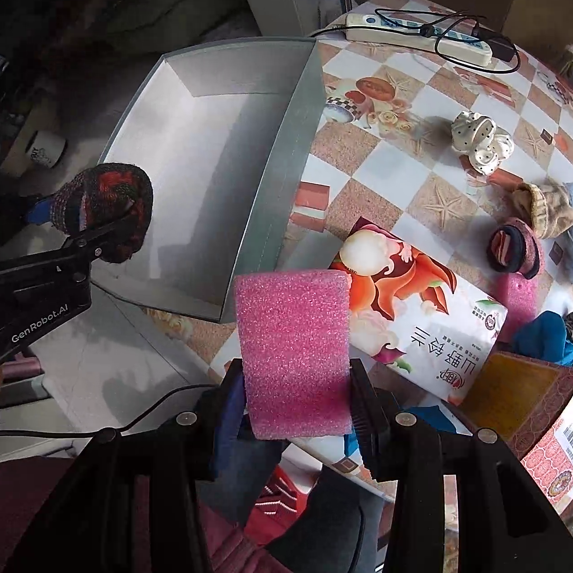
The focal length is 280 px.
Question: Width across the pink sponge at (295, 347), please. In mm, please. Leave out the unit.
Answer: 42

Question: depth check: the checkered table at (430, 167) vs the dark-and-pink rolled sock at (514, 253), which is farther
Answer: checkered table

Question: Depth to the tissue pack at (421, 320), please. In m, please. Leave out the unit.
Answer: 0.194

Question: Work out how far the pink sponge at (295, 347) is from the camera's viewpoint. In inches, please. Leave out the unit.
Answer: 4.2

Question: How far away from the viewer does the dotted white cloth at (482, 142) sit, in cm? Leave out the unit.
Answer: 20.3

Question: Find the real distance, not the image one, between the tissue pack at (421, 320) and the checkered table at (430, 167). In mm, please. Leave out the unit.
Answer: 183

